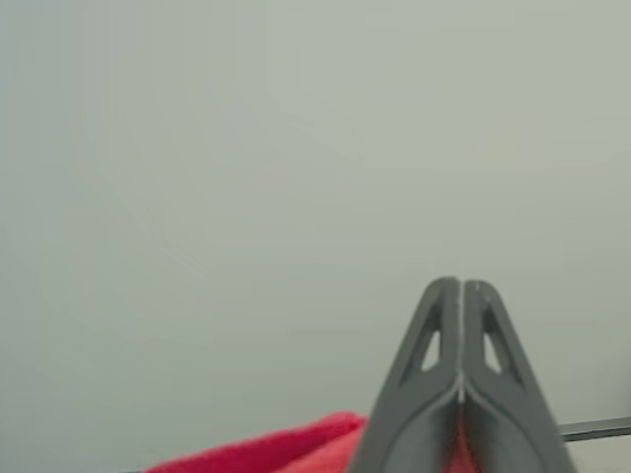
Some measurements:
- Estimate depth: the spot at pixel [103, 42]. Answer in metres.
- 0.645 m, roughly.
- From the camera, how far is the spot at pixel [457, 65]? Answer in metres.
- 0.610 m.
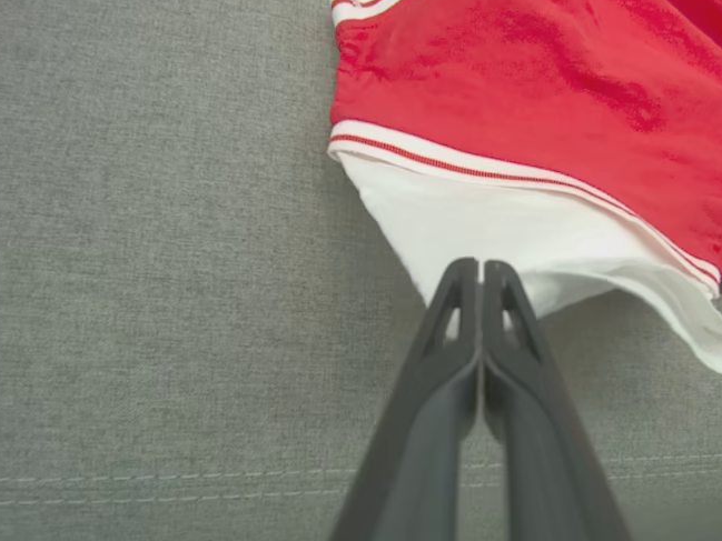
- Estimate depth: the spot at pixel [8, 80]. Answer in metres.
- 0.219 m, roughly.
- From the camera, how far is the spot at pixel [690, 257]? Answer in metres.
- 0.215 m.
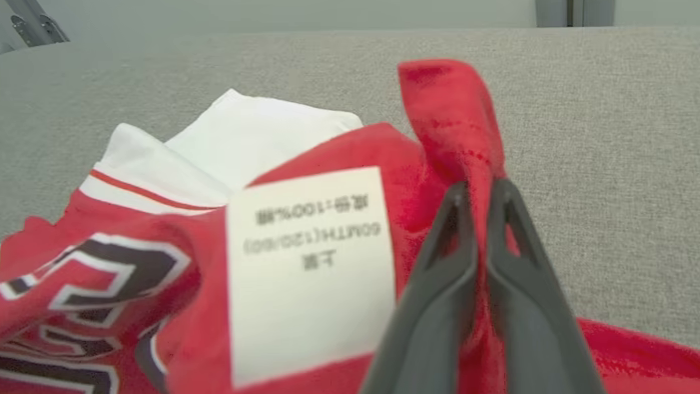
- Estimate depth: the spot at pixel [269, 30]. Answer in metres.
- 0.891 m, roughly.
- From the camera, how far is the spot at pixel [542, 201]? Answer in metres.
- 0.213 m.
